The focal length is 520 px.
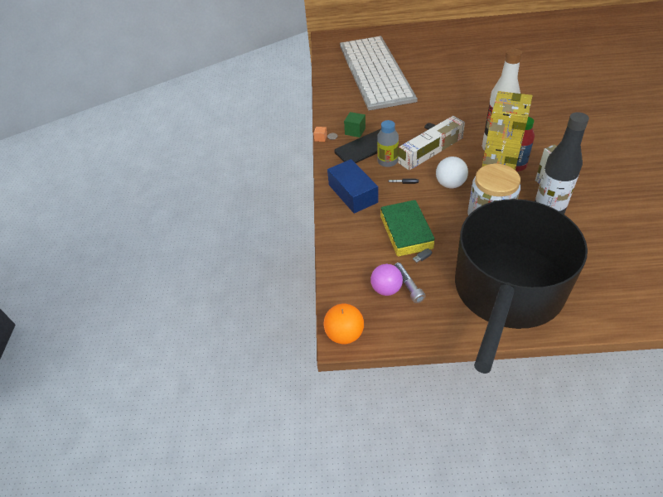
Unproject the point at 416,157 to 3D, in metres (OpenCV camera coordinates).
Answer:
(0.189, -0.202, 1.154)

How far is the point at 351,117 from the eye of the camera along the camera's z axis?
4.106 feet

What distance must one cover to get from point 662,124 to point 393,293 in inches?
32.02

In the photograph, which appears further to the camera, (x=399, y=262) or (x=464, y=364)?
(x=464, y=364)

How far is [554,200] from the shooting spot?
38.37 inches

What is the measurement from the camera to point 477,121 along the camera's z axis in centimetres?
127.0

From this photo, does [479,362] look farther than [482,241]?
No

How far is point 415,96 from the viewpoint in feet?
4.39

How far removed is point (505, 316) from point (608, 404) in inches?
49.00

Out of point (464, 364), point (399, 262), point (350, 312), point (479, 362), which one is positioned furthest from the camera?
point (464, 364)

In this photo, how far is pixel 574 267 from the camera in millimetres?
876

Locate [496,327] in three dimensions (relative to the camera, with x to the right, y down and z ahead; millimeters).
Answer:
(232, 111, 725)

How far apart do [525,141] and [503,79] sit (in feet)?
0.44

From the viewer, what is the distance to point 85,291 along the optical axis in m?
2.21

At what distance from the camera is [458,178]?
107.2 centimetres

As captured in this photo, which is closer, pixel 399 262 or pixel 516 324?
pixel 516 324

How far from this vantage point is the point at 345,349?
872 millimetres

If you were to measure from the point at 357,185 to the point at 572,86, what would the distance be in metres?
0.69

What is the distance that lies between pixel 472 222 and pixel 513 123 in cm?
21.5

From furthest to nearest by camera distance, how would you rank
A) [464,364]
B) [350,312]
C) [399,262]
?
[464,364] > [399,262] > [350,312]

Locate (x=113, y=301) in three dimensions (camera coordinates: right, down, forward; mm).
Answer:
(-906, 223, 2156)

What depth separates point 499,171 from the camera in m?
0.99

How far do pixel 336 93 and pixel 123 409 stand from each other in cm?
131.2
